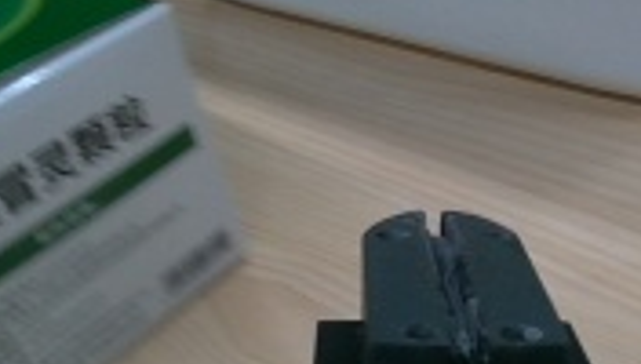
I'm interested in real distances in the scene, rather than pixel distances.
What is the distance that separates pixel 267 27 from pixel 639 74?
15.4 cm

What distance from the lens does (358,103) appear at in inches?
10.60

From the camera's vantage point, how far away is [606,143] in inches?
8.98

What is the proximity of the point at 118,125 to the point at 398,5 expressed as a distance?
0.137 meters

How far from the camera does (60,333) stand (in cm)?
18.1

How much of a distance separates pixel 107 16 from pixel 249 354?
0.272ft

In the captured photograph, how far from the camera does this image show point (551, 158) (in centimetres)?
22.7

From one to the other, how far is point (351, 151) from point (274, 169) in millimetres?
24

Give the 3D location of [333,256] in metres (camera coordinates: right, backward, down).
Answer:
(0.004, -0.211, 0.020)

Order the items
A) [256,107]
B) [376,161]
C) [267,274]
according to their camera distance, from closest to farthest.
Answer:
[267,274] < [376,161] < [256,107]

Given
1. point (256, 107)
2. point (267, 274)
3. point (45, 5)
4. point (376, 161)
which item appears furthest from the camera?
point (256, 107)

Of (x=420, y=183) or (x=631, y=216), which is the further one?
(x=420, y=183)

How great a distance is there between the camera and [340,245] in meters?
0.214

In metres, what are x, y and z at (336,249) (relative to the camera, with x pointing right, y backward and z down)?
(0.005, -0.213, 0.018)

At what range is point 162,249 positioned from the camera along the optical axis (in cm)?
19.4

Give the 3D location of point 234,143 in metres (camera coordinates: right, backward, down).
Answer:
(-0.028, -0.264, -0.012)

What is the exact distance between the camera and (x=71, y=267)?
17.7 cm

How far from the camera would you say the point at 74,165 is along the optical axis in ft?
0.555

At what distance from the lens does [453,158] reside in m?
0.235

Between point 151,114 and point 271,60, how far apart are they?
132mm
